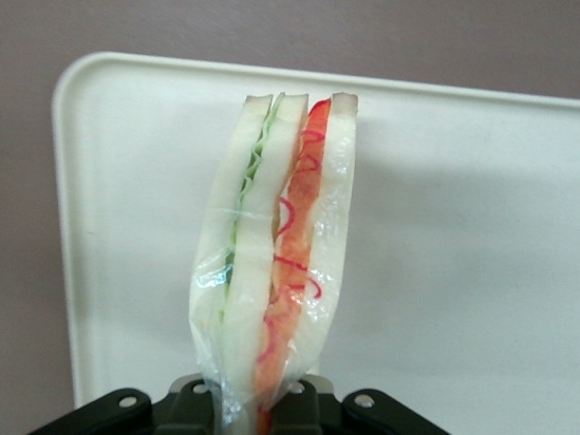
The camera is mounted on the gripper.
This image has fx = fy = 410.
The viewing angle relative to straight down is 16 deg.
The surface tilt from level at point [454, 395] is 1 deg.
